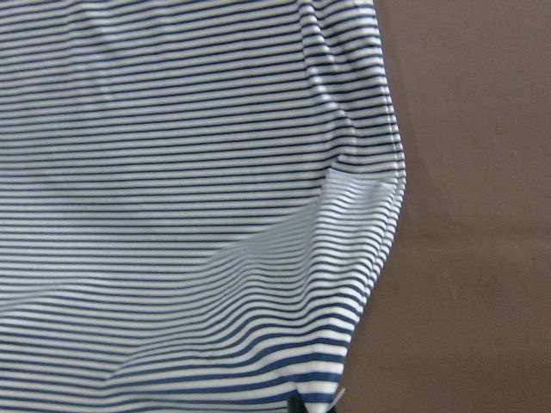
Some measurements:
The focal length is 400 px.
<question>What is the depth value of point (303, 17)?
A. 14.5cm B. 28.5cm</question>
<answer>B.</answer>
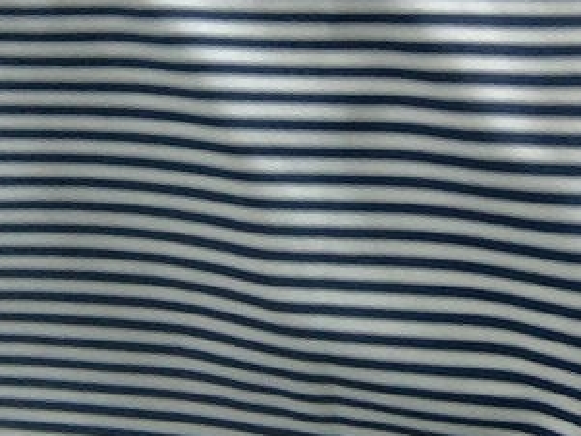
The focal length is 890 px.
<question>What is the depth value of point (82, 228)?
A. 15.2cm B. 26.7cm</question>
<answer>B.</answer>
